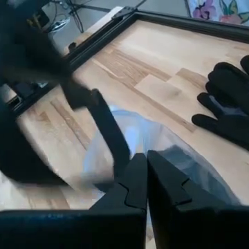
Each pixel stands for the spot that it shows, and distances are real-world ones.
The segment joining the spot at [209, 104] and the spot at [130, 182] has a length of 29.2 cm.
The actual distance between the spot at [212, 74] and the spot at [227, 129] is close to 9.7 cm.
The distance between the lens and the spot at [57, 134] is 46.7 cm.
Between the spot at [212, 74] and the spot at [227, 129], the object deeper in the scene is the spot at [212, 74].
The estimated depth of the spot at [243, 159] from the camera is 27.3 cm.
Seen from the camera, the spot at [209, 104] lies at a depth of 33.2 cm.
